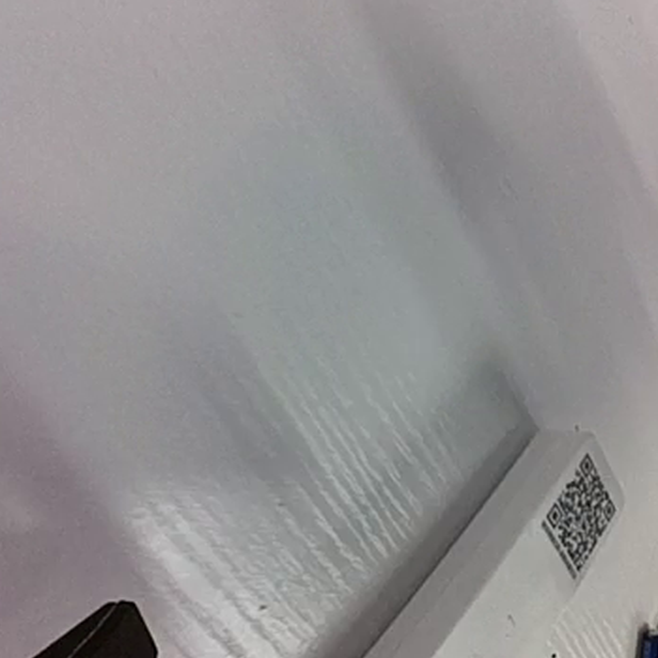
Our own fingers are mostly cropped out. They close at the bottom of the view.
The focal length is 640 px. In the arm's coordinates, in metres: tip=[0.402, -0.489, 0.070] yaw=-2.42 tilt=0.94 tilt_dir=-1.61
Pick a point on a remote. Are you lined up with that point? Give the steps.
Remote: at (495, 604)
Spot straight below the gripper: (256, 589)
Error right in the image ≈ 0.054 m
Error up in the image ≈ -0.008 m
Image right, in the arm's axes = (cos(yaw), sin(yaw)) = (cos(-2.42), sin(-2.42)) = (-0.751, -0.661)
Image up, in the arm's axes = (-sin(yaw), cos(yaw)) = (0.661, -0.751)
Move = error right * image right + error up * image up = 0.054 * (-0.751, -0.661) + (-0.008) * (0.661, -0.751) = (-0.046, -0.030) m
New position = tip + move = (0.402, -0.489) + (-0.046, -0.030) = (0.356, -0.519) m
Distance to move = sqrt((-0.046)^2 + (-0.030)^2) = 0.055 m
Lined up (within 0.02 m)? 0.055 >= 0.02, so no
